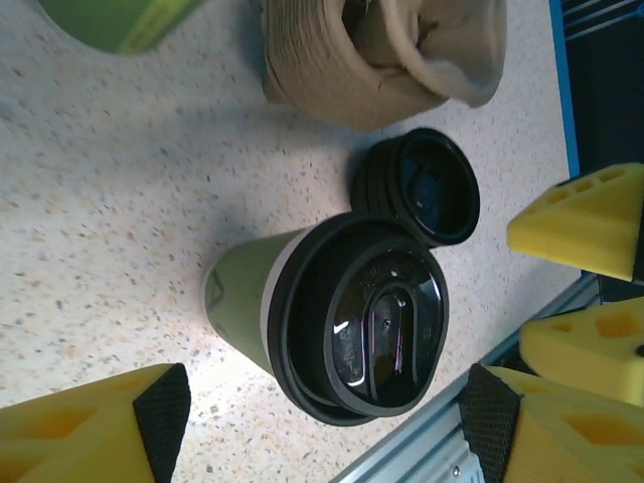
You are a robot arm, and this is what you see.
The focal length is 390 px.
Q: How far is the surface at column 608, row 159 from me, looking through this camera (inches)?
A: It's 23.3 in away.
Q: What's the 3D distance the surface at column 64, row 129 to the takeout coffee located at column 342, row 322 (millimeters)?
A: My estimate is 170 mm.
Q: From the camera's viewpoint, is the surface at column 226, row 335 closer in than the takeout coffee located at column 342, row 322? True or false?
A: False
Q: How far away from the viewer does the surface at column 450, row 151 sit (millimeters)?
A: I'd estimate 302 mm.
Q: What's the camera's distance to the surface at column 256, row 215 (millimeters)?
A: I'd say 260 mm.
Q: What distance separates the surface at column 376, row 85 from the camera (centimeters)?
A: Roughly 19.2 cm from the viewpoint.
